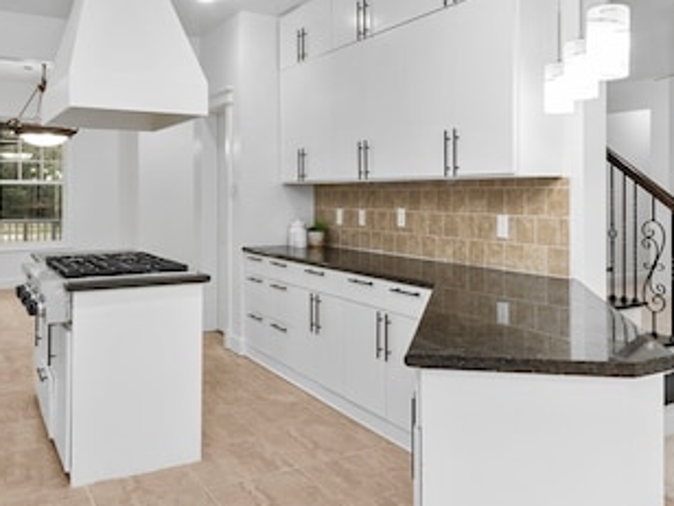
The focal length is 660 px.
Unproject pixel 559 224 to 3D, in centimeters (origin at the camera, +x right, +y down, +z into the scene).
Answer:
(111, -15, 323)

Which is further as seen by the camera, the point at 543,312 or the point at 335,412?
the point at 335,412

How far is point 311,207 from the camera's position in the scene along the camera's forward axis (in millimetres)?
5550

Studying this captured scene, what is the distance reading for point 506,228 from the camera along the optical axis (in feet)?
11.7

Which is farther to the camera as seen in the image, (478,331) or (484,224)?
(484,224)

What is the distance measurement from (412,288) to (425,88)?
112 cm

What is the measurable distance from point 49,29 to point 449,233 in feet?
12.4

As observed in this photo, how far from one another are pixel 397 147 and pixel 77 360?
2.05 meters

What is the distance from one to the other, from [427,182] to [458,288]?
4.61ft

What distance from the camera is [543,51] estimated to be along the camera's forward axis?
3076 millimetres

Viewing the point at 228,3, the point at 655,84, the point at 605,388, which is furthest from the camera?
the point at 655,84

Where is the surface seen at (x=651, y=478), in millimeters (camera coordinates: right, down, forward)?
(747, 529, 1584)

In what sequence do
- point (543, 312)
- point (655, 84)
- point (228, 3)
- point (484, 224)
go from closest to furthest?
point (543, 312)
point (484, 224)
point (228, 3)
point (655, 84)

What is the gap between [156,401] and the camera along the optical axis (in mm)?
3198

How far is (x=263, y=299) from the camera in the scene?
16.1 ft

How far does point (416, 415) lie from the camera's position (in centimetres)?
175

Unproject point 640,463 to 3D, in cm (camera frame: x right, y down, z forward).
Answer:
(72, 49, 158)

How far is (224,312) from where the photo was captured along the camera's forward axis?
20.1 feet

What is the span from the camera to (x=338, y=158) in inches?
175

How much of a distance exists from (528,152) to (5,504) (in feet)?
9.02

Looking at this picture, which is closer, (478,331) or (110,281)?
(478,331)

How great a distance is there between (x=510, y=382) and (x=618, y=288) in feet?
24.2

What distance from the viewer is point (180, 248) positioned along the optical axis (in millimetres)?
6636
